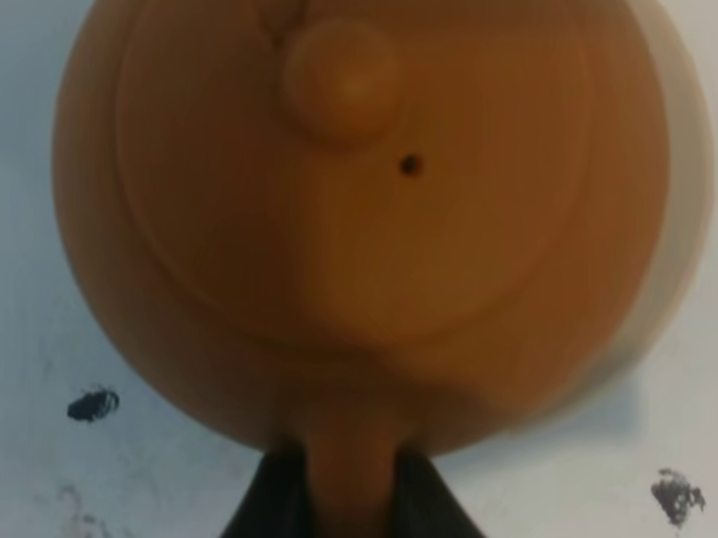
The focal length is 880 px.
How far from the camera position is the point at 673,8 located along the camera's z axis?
167mm

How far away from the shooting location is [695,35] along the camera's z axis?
0.546 ft

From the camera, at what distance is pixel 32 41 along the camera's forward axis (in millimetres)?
169

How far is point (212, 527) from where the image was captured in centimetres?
16.0

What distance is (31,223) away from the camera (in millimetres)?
166

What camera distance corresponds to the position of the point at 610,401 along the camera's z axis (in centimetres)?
16.0
